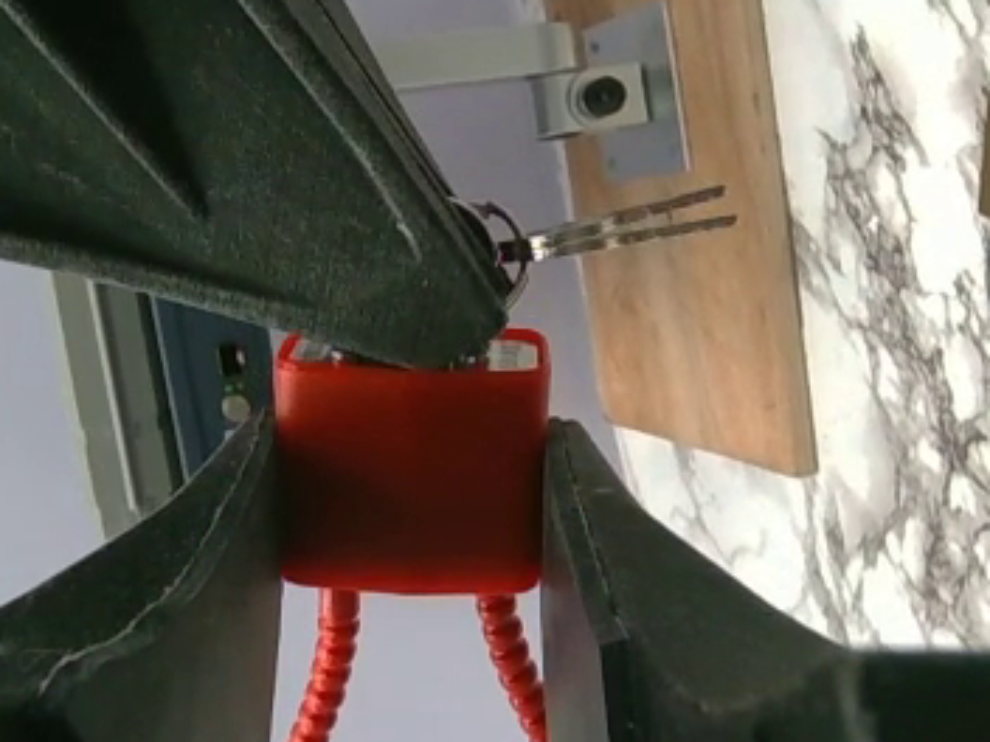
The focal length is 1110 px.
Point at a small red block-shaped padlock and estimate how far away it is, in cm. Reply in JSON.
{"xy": [409, 465], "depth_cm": 13.2}
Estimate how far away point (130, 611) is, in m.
0.083
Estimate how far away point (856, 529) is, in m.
0.578
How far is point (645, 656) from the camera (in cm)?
7.2
